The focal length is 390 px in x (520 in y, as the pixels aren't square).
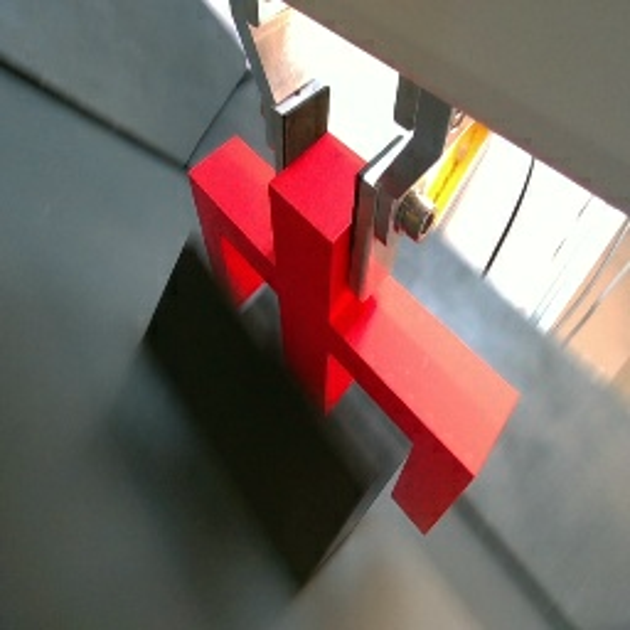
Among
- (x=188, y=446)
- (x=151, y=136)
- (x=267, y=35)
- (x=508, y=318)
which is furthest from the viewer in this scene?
(x=151, y=136)

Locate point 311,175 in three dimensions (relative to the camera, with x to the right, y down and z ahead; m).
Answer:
(0.001, -0.037, 0.133)

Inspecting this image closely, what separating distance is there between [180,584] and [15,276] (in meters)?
0.124

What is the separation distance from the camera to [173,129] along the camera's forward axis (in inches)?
19.11

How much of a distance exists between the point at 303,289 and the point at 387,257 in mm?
32

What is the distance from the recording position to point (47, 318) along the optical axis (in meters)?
0.161

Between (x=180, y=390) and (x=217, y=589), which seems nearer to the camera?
(x=217, y=589)

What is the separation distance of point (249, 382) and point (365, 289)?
0.061 metres

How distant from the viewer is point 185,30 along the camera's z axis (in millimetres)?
495

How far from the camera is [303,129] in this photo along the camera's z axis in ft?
0.440

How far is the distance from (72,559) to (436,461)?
115 mm

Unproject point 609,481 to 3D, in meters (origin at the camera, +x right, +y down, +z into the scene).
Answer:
(0.272, 0.111, 0.345)

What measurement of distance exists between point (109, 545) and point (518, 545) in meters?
0.325

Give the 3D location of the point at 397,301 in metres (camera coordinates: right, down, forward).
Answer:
(0.035, -0.005, 0.152)

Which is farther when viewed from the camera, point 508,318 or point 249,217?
point 508,318

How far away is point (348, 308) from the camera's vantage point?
146 millimetres

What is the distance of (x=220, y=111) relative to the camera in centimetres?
56.1

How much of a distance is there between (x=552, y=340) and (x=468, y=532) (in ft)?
0.665

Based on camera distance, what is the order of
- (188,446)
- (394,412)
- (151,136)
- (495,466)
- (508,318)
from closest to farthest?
1. (394,412)
2. (188,446)
3. (495,466)
4. (508,318)
5. (151,136)

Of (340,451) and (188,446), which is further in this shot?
(188,446)

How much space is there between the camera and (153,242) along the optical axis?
11.40 inches

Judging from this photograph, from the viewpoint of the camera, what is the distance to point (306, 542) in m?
0.149

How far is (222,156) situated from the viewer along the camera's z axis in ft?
0.617
